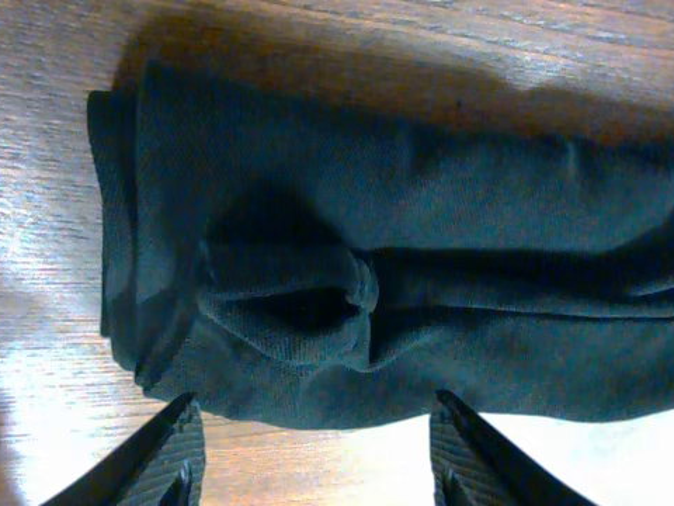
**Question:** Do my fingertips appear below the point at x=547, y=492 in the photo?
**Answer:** No.

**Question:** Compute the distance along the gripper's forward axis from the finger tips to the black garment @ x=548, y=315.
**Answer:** Roughly 4.3 cm.

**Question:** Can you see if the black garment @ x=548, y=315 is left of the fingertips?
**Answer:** No.

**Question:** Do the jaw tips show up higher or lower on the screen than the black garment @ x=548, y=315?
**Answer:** Lower.

